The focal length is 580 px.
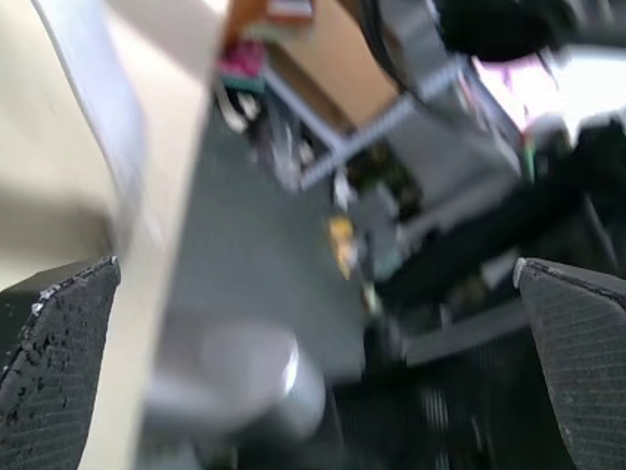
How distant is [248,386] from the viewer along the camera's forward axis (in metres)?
0.36

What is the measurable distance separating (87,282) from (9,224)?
0.160ft

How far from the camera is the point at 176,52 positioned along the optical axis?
238 millimetres

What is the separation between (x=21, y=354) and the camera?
0.06m

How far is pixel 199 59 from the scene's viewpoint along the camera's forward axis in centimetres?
25.2

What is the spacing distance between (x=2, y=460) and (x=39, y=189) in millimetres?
88

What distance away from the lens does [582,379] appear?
0.09 m

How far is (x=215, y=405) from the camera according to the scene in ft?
1.16

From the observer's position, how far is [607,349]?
82 millimetres

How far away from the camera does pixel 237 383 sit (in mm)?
361

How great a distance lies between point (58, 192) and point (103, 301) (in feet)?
0.17

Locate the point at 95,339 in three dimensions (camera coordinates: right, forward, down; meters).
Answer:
(-0.035, 0.091, 0.017)

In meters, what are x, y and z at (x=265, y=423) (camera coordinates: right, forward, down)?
(-0.029, 0.354, 0.115)

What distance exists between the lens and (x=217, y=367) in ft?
1.21

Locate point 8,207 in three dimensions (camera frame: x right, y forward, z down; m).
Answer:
(-0.068, 0.124, -0.006)
